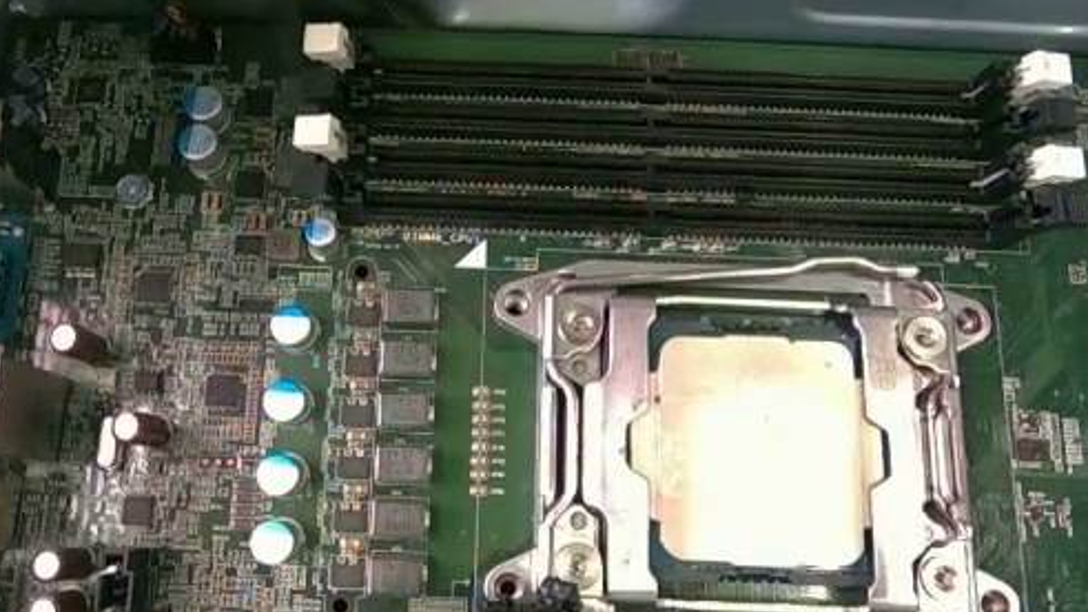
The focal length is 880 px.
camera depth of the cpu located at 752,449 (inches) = 6.6
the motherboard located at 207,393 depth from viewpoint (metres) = 0.178
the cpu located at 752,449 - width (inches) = 1.8
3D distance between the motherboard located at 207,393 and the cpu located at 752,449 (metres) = 0.108
